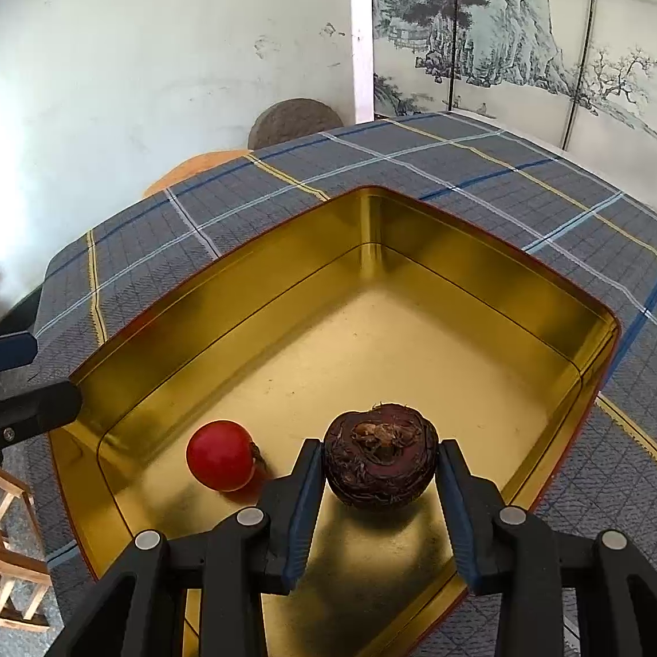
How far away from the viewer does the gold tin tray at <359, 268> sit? Its depth is about 22.7 centimetres.
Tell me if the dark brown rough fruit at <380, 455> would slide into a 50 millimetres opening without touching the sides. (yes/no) Yes.
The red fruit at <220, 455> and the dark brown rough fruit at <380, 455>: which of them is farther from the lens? The red fruit is more distant.
